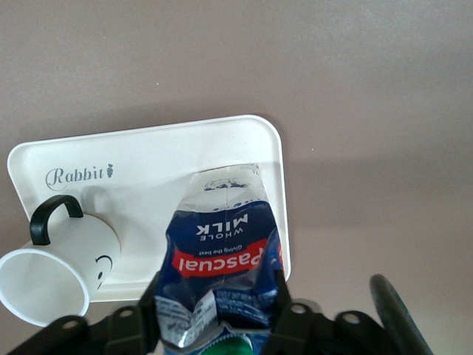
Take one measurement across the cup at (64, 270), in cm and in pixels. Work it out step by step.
True span ≈ 7.9 cm
Edges: (27, 243), (94, 292)
Span in the image = √((94 - 27)² + (292 - 243)²) = 83 px
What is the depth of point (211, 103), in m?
0.294
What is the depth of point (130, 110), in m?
0.301
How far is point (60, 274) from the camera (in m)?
0.317
